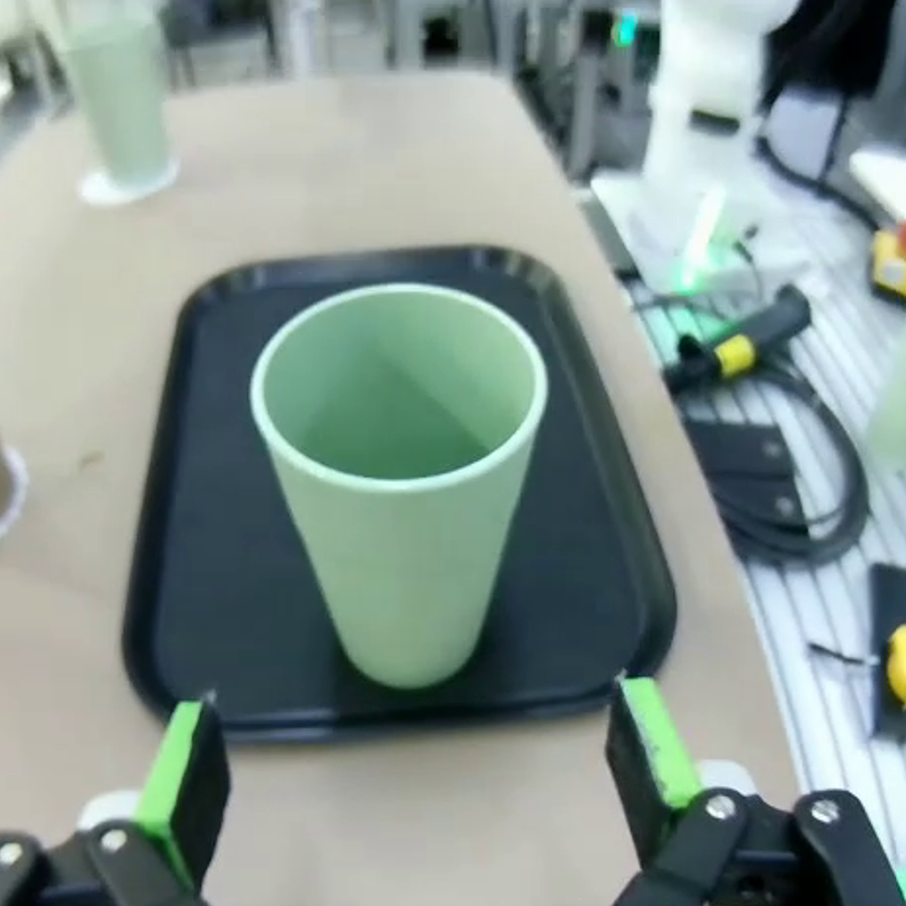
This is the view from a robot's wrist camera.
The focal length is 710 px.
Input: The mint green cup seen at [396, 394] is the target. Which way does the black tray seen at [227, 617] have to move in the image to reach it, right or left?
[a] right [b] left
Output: [a] right
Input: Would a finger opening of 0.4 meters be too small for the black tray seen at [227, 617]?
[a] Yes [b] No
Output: [b] No
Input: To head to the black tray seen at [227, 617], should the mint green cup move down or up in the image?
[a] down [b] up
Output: [a] down
